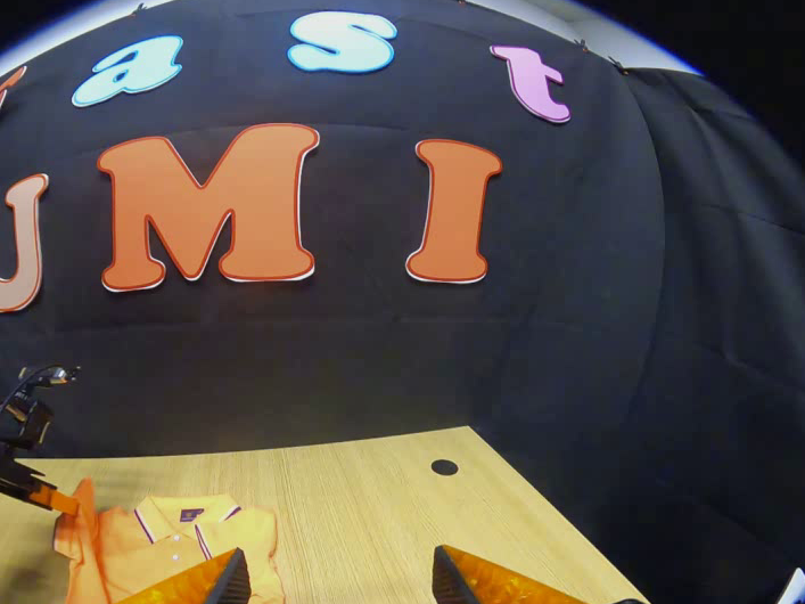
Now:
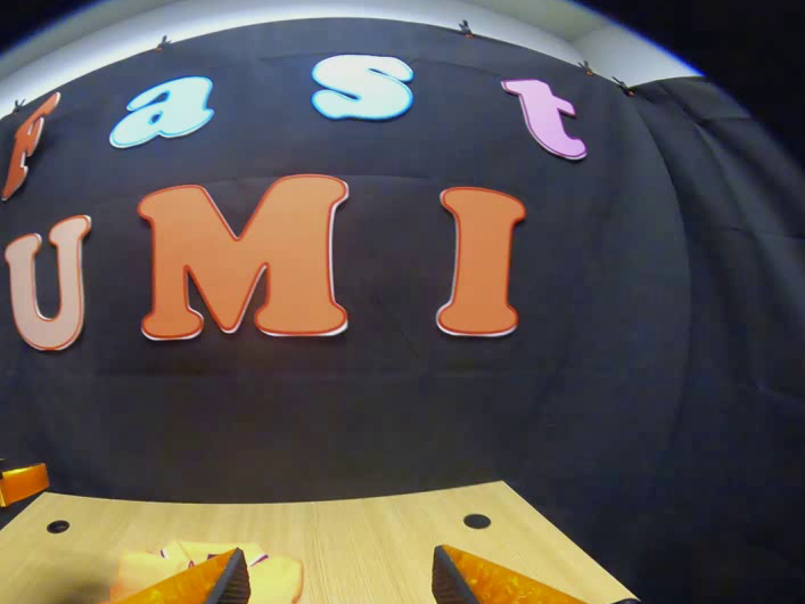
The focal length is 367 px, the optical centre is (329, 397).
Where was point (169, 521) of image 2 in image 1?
[139, 476]
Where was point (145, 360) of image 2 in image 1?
[107, 314]
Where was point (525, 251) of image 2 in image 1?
[499, 204]
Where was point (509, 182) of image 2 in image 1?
[488, 138]
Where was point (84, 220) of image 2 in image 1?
[41, 178]
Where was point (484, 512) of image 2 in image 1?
[451, 457]
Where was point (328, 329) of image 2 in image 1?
[294, 274]
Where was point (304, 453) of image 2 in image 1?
[271, 400]
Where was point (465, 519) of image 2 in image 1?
[432, 464]
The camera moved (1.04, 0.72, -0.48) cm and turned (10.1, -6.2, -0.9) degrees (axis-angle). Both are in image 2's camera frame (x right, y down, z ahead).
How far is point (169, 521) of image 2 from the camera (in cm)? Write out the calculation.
Same point in image 1: (139, 476)
Lens distortion: too large to triangulate
Depth ≈ 60.1 cm
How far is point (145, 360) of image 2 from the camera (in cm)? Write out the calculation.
Same point in image 1: (107, 314)
Lens distortion: too large to triangulate
Depth ≈ 57.5 cm
